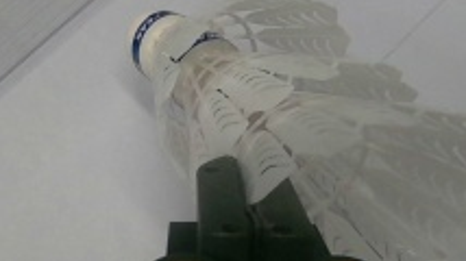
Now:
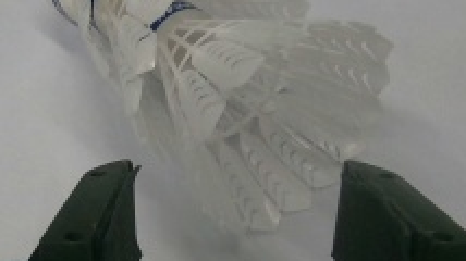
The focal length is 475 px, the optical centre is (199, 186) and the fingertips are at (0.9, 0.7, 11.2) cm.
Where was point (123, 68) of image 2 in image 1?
[199, 148]
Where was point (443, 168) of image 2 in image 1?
out of view
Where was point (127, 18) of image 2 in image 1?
[218, 96]
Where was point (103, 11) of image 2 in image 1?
[185, 78]
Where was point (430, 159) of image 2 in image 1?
out of view
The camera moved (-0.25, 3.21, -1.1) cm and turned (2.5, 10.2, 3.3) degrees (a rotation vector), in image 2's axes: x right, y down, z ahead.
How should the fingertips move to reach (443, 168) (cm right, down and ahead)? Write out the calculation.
In image 1: out of view, so can't triangulate
Depth ≈ 14.1 cm
Right of the camera = (x - centre x) · depth / focal length = (443 - 199) · 14.1 / 475 = 7.2 cm
Down from the camera = (y - centre y) · depth / focal length = (168 - 186) · 14.1 / 475 = -0.5 cm
Offset = (right, down, depth) - fingertips = (7.2, -0.5, 14.1) - (0.9, 0.7, 11.2) = (6.3, -1.2, 2.9) cm
Between the fingers? no
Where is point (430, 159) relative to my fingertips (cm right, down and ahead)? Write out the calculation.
In image 1: out of view, so can't triangulate
Depth ≈ 14.3 cm
Right of the camera = (x - centre x) · depth / focal length = (430 - 199) · 14.3 / 475 = 7.0 cm
Down from the camera = (y - centre y) · depth / focal length = (159 - 186) · 14.3 / 475 = -0.8 cm
Offset = (right, down, depth) - fingertips = (7.0, -0.8, 14.3) - (0.9, 0.7, 11.2) = (6.1, -1.5, 3.1) cm
Between the fingers? no
